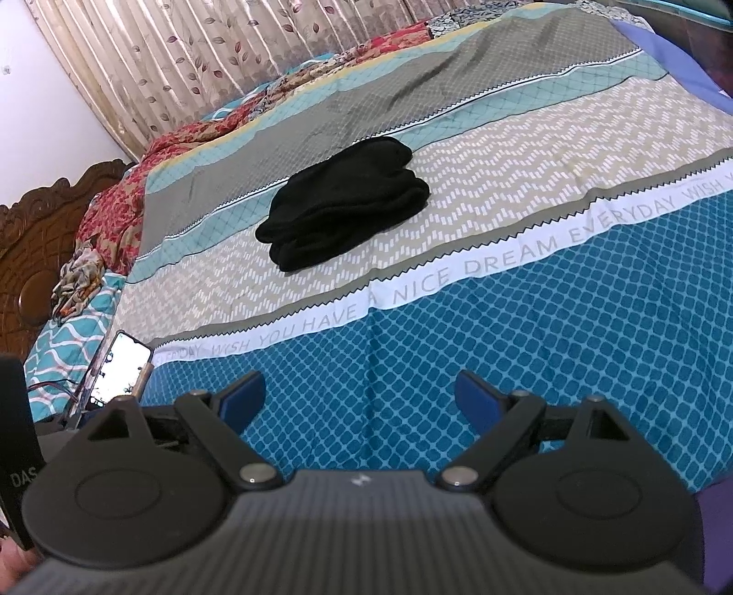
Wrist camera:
The distance from the camera to the pants seen at 344,206 is 41.4 cm.
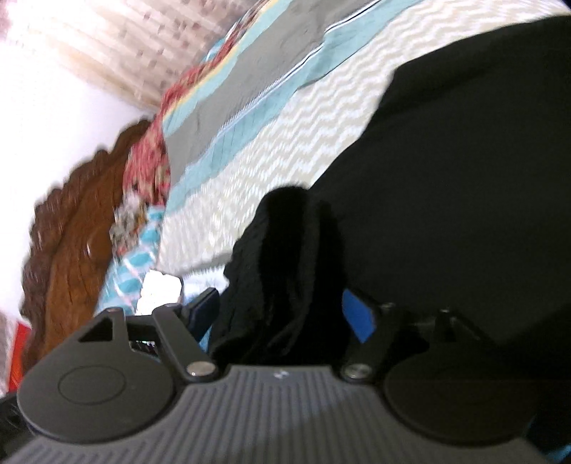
The distance from the camera to the spot at pixel 337,77 is 30.0 cm.
